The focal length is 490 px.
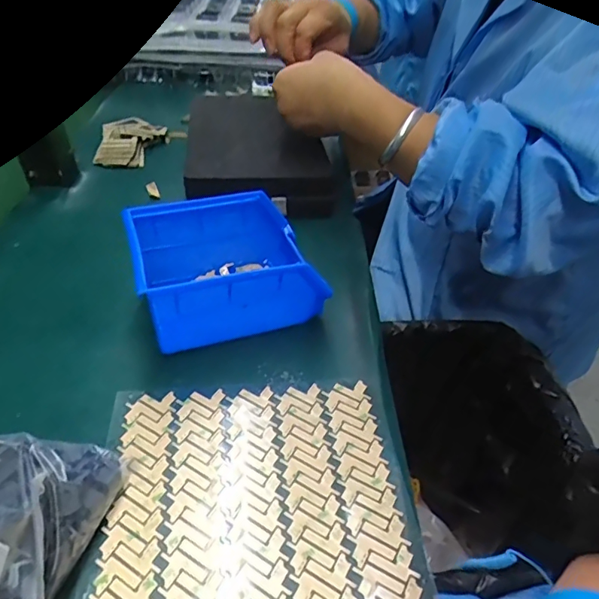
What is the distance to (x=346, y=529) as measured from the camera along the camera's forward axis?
0.274 m

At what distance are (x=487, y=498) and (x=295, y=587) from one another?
46.6cm

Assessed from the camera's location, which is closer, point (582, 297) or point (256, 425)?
point (256, 425)

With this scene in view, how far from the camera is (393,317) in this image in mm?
691

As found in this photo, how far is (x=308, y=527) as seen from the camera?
0.900 ft

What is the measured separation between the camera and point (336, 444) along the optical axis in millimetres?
316

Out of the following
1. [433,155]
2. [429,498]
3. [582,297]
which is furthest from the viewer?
[429,498]

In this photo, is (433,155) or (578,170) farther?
(433,155)

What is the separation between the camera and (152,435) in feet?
1.033

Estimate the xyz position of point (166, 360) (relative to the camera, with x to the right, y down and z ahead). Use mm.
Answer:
(-100, 46, 366)

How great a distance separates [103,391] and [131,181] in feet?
1.015

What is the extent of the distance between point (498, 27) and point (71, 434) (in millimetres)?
581

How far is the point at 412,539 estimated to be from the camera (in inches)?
10.52

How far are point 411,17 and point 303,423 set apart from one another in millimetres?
588

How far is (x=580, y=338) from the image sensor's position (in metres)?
0.672

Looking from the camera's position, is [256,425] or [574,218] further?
[574,218]

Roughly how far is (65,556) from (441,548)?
556 mm

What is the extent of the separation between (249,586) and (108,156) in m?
0.512

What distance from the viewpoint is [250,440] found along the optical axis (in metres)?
0.315

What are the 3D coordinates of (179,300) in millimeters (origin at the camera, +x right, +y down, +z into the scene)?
(-81, 1, 331)

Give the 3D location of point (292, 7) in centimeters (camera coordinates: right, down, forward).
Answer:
(-0.8, -31.6, 52.6)

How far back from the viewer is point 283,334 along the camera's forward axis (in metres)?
0.387

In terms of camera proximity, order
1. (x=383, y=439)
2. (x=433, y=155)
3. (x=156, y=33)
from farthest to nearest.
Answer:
(x=156, y=33), (x=433, y=155), (x=383, y=439)
